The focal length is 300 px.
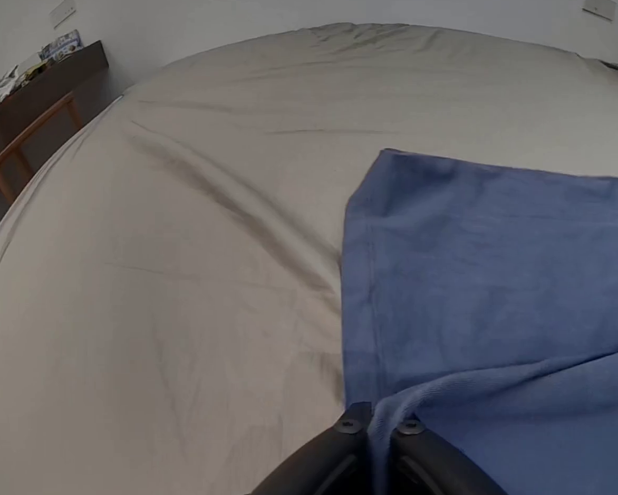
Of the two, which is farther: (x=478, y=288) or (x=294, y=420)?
(x=478, y=288)

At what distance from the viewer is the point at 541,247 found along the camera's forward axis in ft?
0.536

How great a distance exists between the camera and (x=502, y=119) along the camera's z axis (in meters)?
0.299

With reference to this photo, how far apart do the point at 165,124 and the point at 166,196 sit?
243mm

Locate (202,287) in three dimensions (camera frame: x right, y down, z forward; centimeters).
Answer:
(-7.4, 2.6, 20.1)

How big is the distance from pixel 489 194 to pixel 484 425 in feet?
0.572

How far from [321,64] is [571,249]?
21.50 inches

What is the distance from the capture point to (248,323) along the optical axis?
0.575 ft

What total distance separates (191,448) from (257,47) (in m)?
0.953

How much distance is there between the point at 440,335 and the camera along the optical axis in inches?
5.52

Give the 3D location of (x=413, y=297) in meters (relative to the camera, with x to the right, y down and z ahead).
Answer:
(0.058, 0.028, 0.159)

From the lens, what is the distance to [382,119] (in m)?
0.321

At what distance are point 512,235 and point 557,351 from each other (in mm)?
90

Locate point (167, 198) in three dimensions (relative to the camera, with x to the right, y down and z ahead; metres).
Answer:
(-0.145, -0.051, 0.288)

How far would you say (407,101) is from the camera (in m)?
0.352

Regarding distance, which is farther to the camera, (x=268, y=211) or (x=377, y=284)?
(x=268, y=211)

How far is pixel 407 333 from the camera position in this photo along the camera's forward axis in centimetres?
14.5

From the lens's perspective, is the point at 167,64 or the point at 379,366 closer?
the point at 379,366

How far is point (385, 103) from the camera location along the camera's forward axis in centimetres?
35.3

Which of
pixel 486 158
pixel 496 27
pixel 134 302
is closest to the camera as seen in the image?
pixel 134 302

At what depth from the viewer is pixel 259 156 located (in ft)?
0.994

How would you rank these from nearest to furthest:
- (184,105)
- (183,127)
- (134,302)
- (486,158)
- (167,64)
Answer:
(134,302) → (486,158) → (183,127) → (184,105) → (167,64)

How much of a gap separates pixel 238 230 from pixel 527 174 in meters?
0.254
